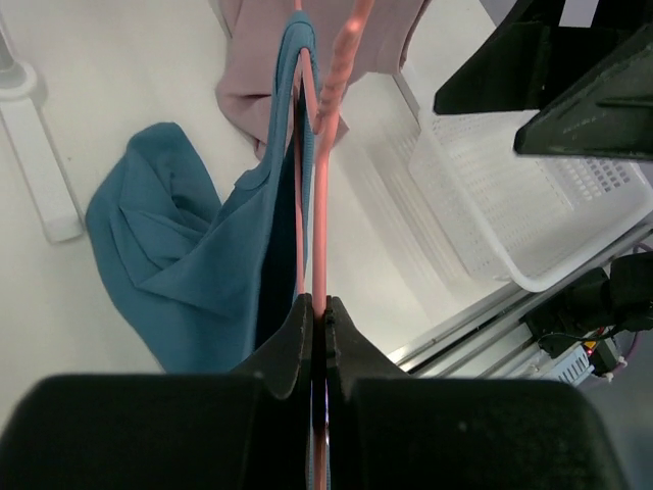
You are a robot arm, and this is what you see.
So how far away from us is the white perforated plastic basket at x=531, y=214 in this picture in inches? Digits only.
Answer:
25.0
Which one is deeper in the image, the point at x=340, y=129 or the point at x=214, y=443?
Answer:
point at x=340, y=129
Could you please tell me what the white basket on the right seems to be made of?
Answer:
Plastic.
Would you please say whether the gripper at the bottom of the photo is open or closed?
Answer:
Closed, around a thin pink rod.
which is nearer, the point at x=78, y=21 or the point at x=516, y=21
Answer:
point at x=516, y=21
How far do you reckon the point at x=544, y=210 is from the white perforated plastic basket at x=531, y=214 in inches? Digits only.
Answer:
1.3
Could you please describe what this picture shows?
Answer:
A pink hanger-like object with blue fabric on it is in front of a black gripper over a white table, with a mauve cloth, a white basket and part of another black gripper nearby.
